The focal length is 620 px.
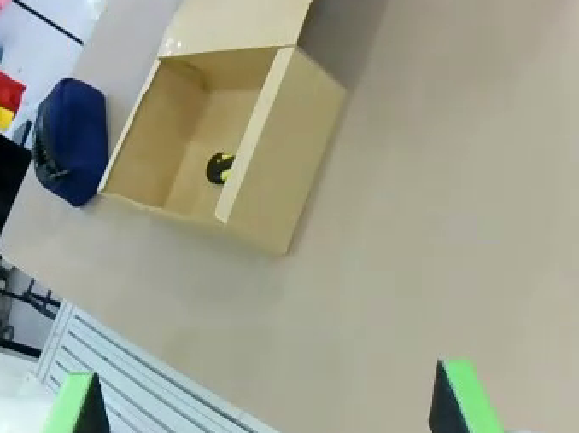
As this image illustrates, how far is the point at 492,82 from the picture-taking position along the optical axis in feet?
1.663

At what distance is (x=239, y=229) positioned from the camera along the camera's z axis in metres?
0.546

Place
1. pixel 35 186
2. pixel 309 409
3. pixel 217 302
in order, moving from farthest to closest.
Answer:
pixel 35 186 → pixel 217 302 → pixel 309 409

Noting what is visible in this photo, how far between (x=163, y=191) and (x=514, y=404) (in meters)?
0.502

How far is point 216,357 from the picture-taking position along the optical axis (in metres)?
0.604

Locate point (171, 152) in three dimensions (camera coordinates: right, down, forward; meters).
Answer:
(-0.146, -0.079, 0.756)

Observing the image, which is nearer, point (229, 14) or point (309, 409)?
point (309, 409)

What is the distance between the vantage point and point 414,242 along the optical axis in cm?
50.5

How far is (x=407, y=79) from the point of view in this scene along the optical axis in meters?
0.571

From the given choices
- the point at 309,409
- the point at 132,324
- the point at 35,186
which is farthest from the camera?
the point at 35,186

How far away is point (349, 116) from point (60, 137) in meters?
0.474

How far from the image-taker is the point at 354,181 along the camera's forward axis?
1.869ft

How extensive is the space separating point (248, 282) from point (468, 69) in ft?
0.967

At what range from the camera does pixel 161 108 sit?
28.92 inches

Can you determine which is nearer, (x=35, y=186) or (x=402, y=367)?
(x=402, y=367)

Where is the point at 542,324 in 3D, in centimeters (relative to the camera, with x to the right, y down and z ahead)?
(18.0, 7.7, 41.1)

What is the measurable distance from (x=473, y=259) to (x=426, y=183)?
0.087 meters

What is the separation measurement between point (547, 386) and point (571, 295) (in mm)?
66

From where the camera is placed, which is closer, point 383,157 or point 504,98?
point 504,98

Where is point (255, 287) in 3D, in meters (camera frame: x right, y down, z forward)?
(-0.033, 0.070, 0.605)

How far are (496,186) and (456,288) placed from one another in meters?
0.087

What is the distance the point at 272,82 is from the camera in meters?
0.557

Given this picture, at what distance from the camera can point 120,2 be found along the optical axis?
1.087 m
